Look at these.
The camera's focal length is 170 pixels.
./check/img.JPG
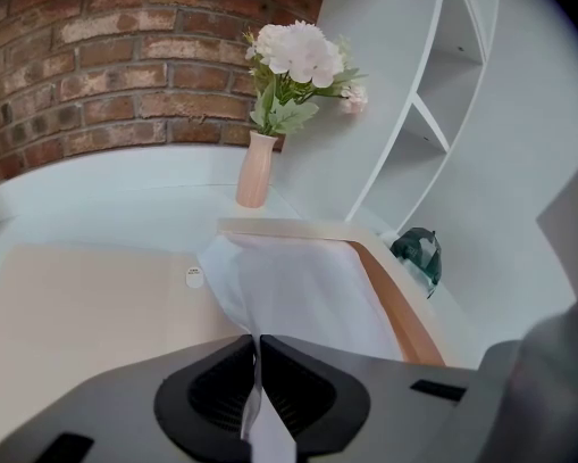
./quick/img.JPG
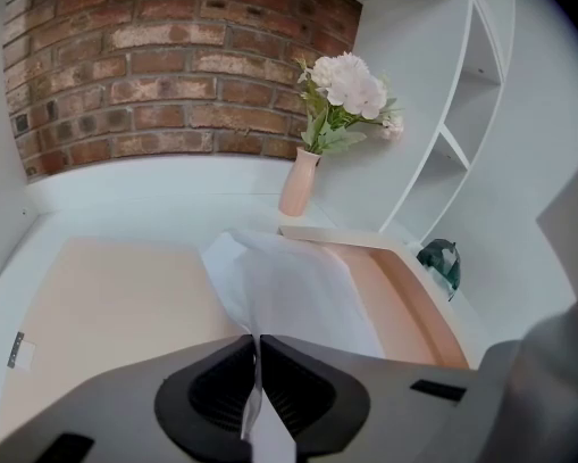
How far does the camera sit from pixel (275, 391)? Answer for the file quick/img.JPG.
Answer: 7.8 centimetres.
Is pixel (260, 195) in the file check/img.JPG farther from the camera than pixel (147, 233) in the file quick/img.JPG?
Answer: Yes.
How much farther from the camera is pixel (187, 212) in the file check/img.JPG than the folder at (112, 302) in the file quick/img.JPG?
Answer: 13.9 centimetres.
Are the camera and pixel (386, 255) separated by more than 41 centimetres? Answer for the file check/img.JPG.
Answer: No.
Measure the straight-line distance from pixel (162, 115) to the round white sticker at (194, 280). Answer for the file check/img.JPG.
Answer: 35.1 centimetres.
